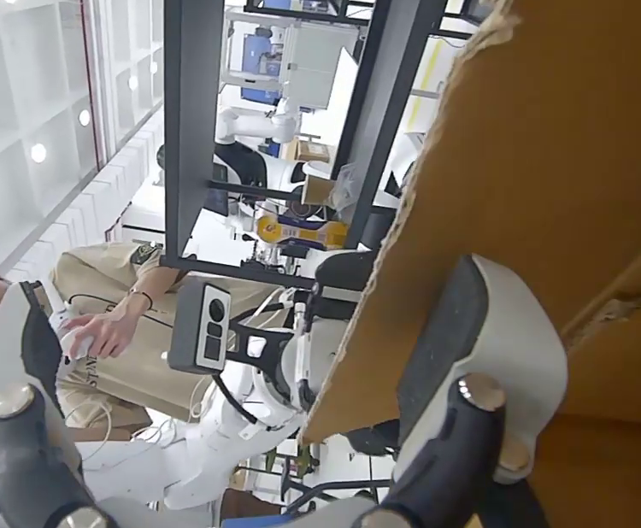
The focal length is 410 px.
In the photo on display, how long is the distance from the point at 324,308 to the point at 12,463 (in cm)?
24.6

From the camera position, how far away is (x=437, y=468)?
0.071m

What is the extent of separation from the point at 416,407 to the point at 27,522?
7.3 cm

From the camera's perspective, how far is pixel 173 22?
0.485 metres

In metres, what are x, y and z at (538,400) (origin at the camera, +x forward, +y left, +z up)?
(0.085, -0.040, -0.026)

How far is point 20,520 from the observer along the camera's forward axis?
0.057m

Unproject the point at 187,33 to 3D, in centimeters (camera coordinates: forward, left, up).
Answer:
(51.2, 17.8, 30.7)

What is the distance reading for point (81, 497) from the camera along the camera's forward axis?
0.062m

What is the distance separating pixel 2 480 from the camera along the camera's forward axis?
0.197ft

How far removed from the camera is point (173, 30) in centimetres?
48.9

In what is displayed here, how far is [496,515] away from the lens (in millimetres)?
82

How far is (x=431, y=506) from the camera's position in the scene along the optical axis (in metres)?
0.067

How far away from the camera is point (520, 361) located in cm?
8.4

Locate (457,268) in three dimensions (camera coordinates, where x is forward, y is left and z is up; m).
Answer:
(0.106, -0.033, -0.002)
